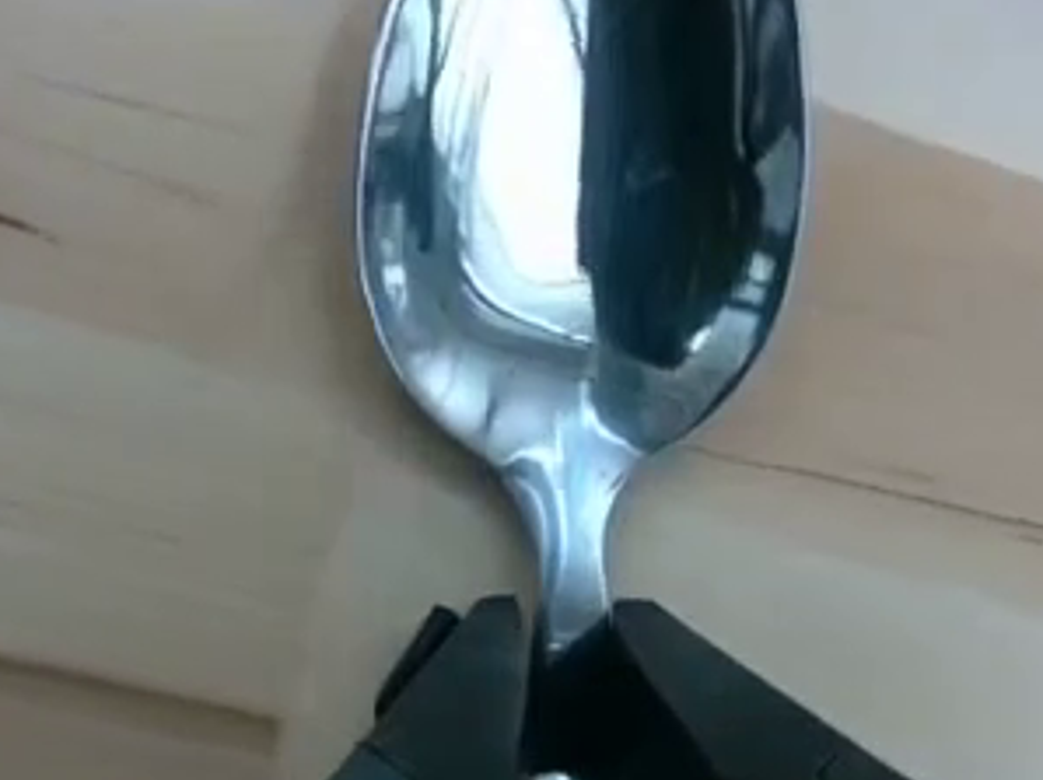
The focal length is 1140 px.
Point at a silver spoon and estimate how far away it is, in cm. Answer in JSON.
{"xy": [582, 120], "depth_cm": 10.4}
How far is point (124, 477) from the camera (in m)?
0.104
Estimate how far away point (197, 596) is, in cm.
10.4
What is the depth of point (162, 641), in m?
0.104
